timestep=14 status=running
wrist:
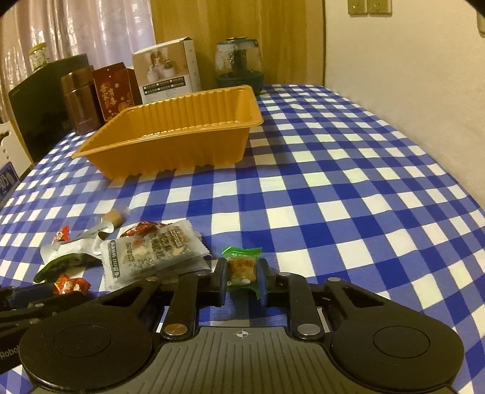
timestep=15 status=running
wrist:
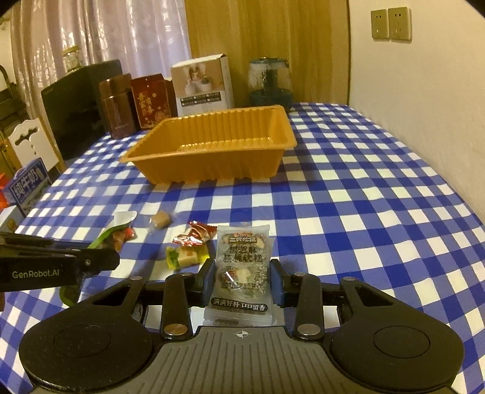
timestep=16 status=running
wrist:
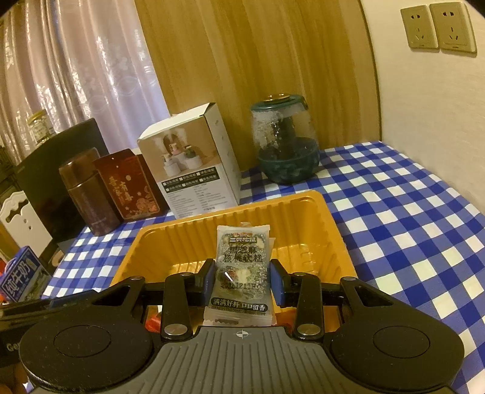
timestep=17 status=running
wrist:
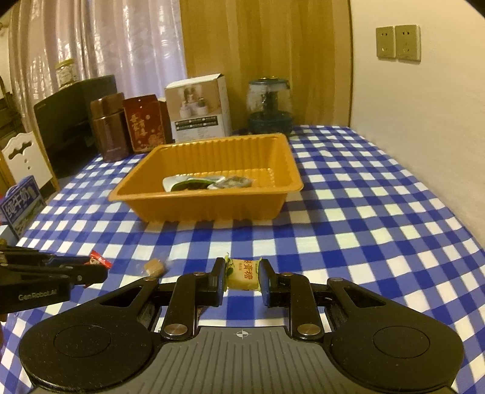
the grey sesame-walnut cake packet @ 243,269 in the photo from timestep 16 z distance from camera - 13.6 cm
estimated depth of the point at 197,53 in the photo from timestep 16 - 39.2 cm
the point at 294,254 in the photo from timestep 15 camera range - 23.1 cm
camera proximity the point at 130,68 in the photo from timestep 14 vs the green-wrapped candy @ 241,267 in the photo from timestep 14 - the green-wrapped candy @ 241,267 in the photo from timestep 14
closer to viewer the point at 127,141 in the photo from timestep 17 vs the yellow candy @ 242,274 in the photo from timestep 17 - the yellow candy @ 242,274 in the photo from timestep 17
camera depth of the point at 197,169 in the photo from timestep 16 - 38.6 cm
